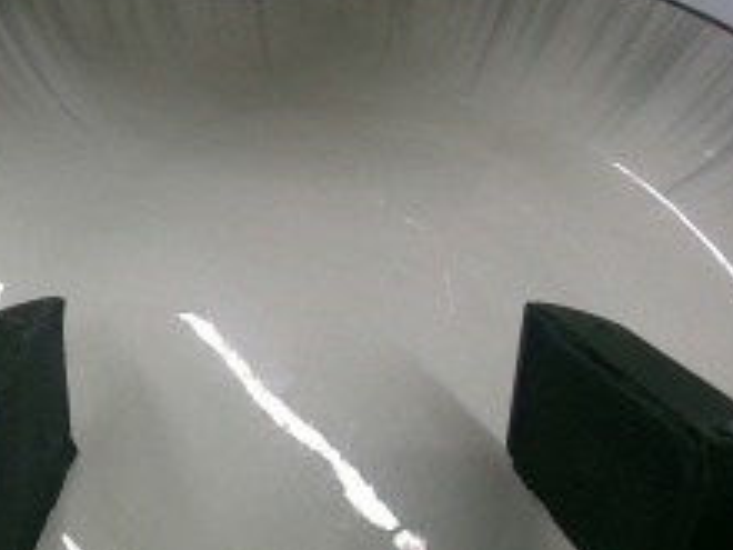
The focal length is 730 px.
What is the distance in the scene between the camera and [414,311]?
135 mm

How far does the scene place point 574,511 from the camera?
3.33 inches

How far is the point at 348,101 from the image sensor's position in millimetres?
166

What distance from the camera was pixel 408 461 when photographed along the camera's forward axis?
115 mm

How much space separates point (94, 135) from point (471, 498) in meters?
0.099

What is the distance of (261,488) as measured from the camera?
4.21 inches

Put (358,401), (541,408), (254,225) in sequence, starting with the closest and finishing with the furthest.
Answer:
(541,408) < (358,401) < (254,225)

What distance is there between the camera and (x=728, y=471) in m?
0.067

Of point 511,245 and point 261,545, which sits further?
point 511,245

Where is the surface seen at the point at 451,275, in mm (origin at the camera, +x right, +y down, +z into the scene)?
(15, 0, 142)

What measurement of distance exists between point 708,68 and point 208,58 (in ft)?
0.332

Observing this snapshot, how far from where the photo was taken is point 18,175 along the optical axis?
0.427 ft

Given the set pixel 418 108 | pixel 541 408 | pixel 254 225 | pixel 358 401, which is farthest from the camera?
pixel 418 108

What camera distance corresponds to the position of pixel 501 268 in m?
0.145

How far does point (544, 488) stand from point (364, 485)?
30 millimetres

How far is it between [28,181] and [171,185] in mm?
28

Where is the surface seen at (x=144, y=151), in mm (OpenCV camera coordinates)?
(-46, -26, 146)

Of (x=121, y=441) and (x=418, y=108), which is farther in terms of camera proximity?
(x=418, y=108)

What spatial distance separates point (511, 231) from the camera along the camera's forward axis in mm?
151

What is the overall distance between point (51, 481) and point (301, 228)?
74 mm

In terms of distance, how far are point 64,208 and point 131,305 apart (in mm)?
26

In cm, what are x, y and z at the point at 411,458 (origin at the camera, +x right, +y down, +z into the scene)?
(0.7, 2.9, 11.5)

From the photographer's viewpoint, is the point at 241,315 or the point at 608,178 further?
the point at 608,178
